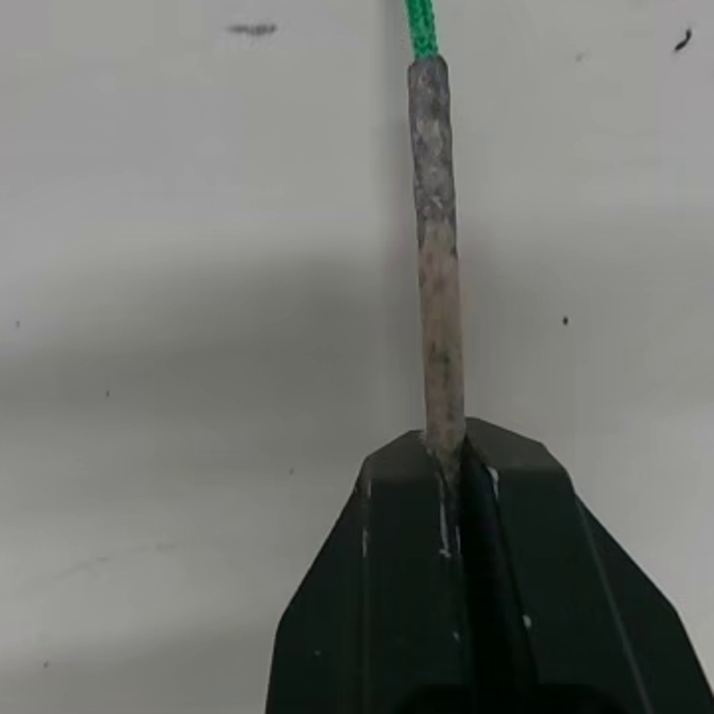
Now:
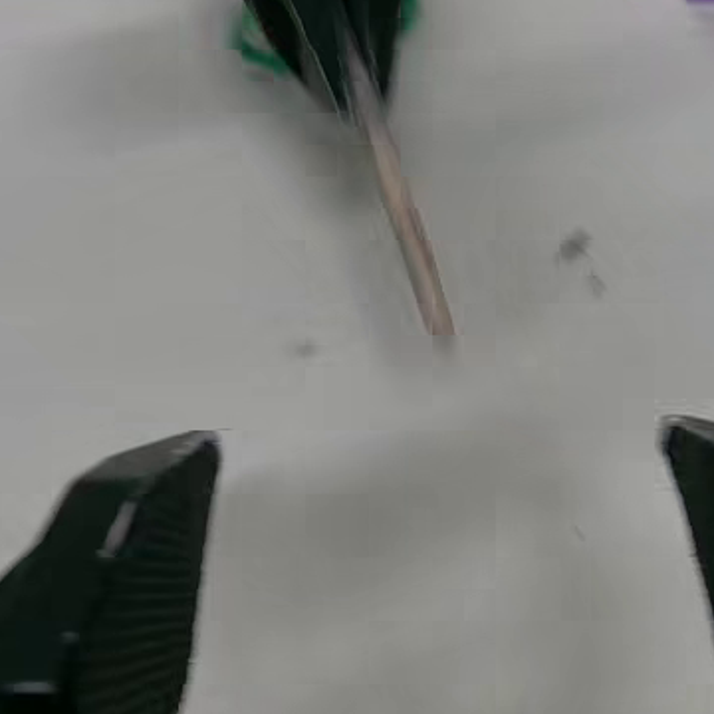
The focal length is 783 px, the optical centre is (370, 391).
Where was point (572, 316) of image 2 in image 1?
[644, 75]
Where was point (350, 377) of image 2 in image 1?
[317, 83]
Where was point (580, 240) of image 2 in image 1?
out of view
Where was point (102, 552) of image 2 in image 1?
on the gripper
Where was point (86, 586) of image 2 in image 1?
on the gripper
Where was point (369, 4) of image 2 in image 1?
out of view
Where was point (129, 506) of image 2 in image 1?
on the gripper
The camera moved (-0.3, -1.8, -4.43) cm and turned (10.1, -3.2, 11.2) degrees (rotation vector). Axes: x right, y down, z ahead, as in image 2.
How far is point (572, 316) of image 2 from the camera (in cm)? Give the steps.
Match in image 1: (644, 75)
Lens distortion: small
With the camera's turn undone = (644, 75) rotated by (-10.1, 3.2, -11.2) degrees = (625, 173)
Disparity in y = 173 - 316 = -143 px
Pixels from centre = 173 - 391 = -218 px
Depth = (focal length * move down - pixels from centre * move ahead) / disparity = (783 * (-1.8) - (-218) * (-4.43)) / (-143) = (-1409.4 - 965.74) / (-143) = -2375.14 / (-143) = 16.6 cm
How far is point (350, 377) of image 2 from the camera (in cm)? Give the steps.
Match in image 1: (317, 83)
Lens distortion: small
With the camera's turn undone = (317, 83) rotated by (-10.1, 3.2, -11.2) degrees = (320, 244)
Disparity in y = 244 - 377 = -133 px
Pixels from centre = 244 - 391 = -147 px
Depth = (focal length * move down - pixels from centre * move ahead) / disparity = (783 * (-1.8) - (-147) * (-4.43)) / (-133) = (-1409.4 - 651.21) / (-133) = -2060.61 / (-133) = 15.5 cm
